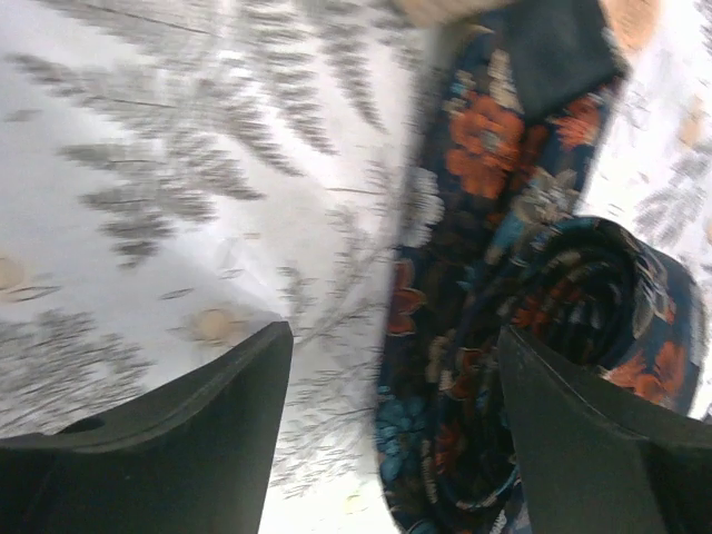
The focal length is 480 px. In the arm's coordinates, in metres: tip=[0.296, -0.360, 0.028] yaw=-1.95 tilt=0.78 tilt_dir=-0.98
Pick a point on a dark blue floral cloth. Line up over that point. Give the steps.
Dark blue floral cloth: pixel (506, 261)
Spot straight below the gripper: (369, 313)
Error right in the image: about 0.045 m
Error up in the image: about 0.017 m
Image right, in the arm's axes = (cos(yaw), sin(yaw)) = (cos(-1.95), sin(-1.95)) = (-0.370, -0.929)
Image up, in the arm's axes = (-sin(yaw), cos(yaw)) = (0.929, -0.370)
Move = error right * image right + error up * image up = 0.045 * (-0.370, -0.929) + 0.017 * (0.929, -0.370) = (-0.001, -0.048) m
New position = tip + move = (0.296, -0.360) + (-0.001, -0.048) = (0.295, -0.408) m
Distance to move = sqrt((-0.001)^2 + (-0.048)^2) = 0.048 m
Already lined up (within 0.02 m)? 0.048 >= 0.02, so no
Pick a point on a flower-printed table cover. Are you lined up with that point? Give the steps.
Flower-printed table cover: pixel (172, 139)
Spot straight below the gripper: (369, 313)
Error right in the image: about -0.056 m
Error up in the image: about 0.057 m
Image right, in the arm's axes = (cos(yaw), sin(yaw)) = (cos(-1.95), sin(-1.95)) = (-0.370, -0.929)
Image up, in the arm's axes = (-sin(yaw), cos(yaw)) = (0.929, -0.370)
Move = error right * image right + error up * image up = -0.056 * (-0.370, -0.929) + 0.057 * (0.929, -0.370) = (0.074, 0.031) m
New position = tip + move = (0.296, -0.360) + (0.074, 0.031) = (0.370, -0.329) m
Distance to move = sqrt(0.074^2 + 0.031^2) = 0.080 m
Lined up (within 0.02 m)? 0.080 >= 0.02, so no
